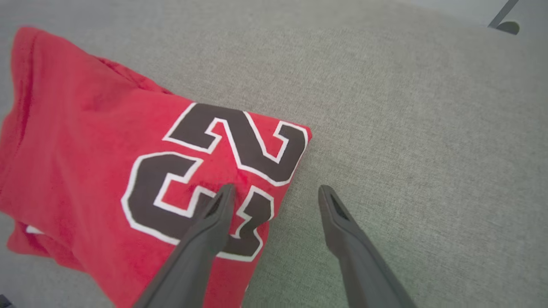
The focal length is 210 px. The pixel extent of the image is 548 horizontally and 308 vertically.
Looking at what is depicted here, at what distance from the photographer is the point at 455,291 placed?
12.5 centimetres

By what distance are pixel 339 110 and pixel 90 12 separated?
35.1 centimetres

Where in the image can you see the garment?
[107,163]

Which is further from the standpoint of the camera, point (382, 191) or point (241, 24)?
point (241, 24)

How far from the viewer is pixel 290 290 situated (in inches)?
5.12

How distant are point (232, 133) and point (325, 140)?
0.078 m

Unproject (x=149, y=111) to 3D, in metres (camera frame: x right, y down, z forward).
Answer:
(-0.072, -0.025, 0.120)

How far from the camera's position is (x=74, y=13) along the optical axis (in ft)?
0.891

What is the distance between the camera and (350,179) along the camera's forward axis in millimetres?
151

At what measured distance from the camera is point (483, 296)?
0.403 ft

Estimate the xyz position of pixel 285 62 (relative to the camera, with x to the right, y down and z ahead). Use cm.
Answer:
(1.2, -8.7, 19.7)

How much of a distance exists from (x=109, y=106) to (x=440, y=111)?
23.8 cm

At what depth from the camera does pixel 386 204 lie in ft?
0.473

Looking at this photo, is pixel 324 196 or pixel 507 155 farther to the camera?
pixel 507 155

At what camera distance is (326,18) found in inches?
8.95

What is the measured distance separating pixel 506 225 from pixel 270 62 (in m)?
0.221

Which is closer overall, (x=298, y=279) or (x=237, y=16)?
(x=298, y=279)

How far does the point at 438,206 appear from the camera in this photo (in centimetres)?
14.2
